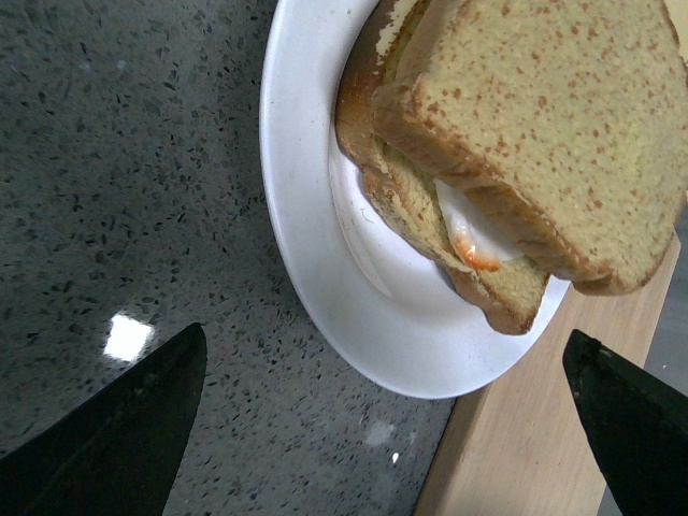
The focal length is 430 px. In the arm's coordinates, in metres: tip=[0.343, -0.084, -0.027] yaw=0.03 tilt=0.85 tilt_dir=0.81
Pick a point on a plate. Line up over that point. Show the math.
Plate: pixel (378, 300)
Going straight down, the gripper lands at: (315, 329)
Error right in the image ≈ 0.037 m
Error up in the image ≈ 0.007 m
Image right, in the arm's axes = (cos(yaw), sin(yaw)) = (cos(0.03), sin(0.03)) = (1.000, 0.030)
Image up, in the arm's axes = (-sin(yaw), cos(yaw)) = (-0.030, 1.000)
Move = error right · image right + error up · image up = 0.037 · (1.000, 0.030) + 0.007 · (-0.030, 1.000) = (0.037, 0.008) m
Target = tip + move = (0.343, -0.084) + (0.037, 0.008) = (0.380, -0.076) m
Distance to move = √(0.037² + 0.008²) = 0.038 m
Lined up before the move (within 0.02 m)? 0.038 ≥ 0.02, so no
